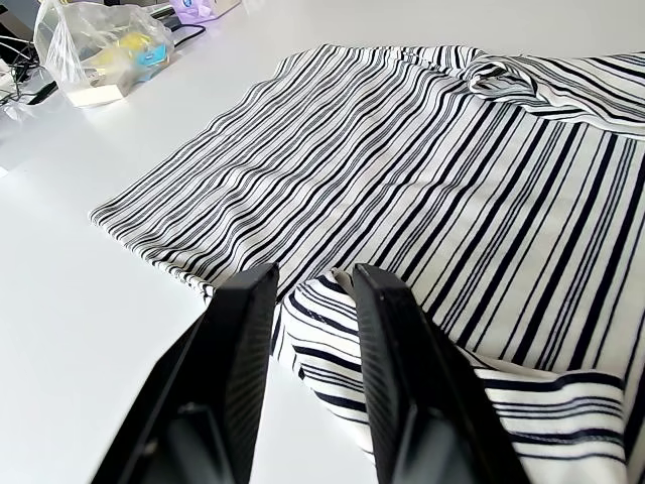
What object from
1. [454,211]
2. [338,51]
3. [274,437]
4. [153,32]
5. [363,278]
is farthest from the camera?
[153,32]

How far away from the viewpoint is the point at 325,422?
0.134 metres

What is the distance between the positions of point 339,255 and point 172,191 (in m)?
0.184

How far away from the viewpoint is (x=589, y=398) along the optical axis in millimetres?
108

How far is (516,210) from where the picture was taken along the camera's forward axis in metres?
0.182

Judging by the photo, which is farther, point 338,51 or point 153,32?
point 153,32

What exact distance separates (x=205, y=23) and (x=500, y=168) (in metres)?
0.672

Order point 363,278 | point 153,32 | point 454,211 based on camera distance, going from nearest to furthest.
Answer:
point 363,278 → point 454,211 → point 153,32

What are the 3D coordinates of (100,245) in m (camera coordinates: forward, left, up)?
(0.257, 0.189, 0.011)

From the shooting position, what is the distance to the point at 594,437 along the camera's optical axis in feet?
0.331

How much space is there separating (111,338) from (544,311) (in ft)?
0.805

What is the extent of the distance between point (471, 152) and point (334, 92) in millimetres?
166

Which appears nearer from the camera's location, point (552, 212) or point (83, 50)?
point (552, 212)

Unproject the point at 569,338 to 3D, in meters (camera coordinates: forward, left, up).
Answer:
(0.134, -0.107, -0.035)

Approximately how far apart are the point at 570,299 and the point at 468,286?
0.044 meters

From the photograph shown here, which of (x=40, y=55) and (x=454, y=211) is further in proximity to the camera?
(x=40, y=55)

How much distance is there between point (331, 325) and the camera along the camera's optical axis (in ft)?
0.483

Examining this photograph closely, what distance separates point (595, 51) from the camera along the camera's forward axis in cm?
24.9

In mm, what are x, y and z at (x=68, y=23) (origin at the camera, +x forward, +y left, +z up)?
(435, 377, 345)

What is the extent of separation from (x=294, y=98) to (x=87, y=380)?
0.305 m

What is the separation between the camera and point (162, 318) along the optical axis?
194 millimetres

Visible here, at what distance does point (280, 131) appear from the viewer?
0.977 ft

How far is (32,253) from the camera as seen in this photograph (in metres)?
0.275
